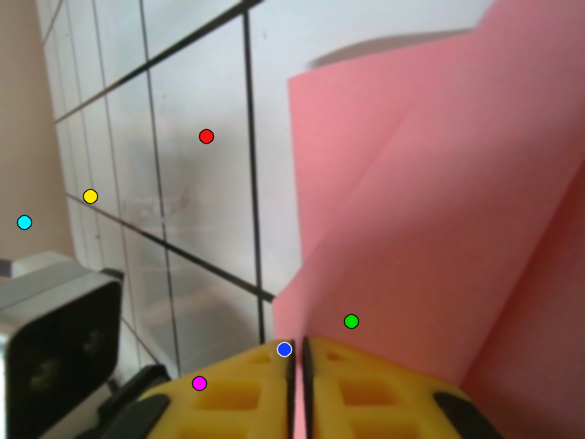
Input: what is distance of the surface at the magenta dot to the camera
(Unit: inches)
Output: ~2.7 in
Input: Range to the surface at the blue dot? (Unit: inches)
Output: ~3.2 in
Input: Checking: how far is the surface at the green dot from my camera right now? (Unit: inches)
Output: ~3.5 in
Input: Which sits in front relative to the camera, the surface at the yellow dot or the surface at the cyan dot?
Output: the surface at the yellow dot
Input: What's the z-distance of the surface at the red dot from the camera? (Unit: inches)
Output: ~6.0 in
